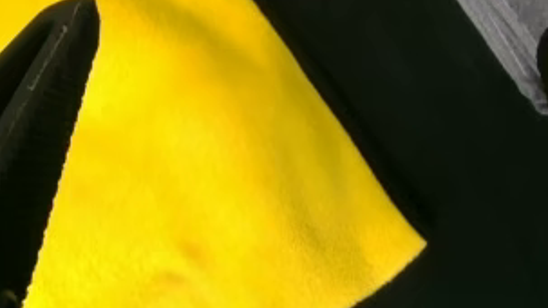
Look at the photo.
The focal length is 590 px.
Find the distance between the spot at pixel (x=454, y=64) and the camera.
26.1 centimetres.
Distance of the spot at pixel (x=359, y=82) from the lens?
26.2 centimetres.
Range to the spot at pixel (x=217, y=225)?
27.0 centimetres.
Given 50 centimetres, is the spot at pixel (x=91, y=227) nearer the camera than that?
Yes.
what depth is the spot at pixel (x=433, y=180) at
26.8 centimetres.
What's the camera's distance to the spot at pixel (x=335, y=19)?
25.9 centimetres.
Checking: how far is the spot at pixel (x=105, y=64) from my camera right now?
25.7 centimetres.
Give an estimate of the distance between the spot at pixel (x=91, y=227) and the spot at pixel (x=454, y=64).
18.1 centimetres.
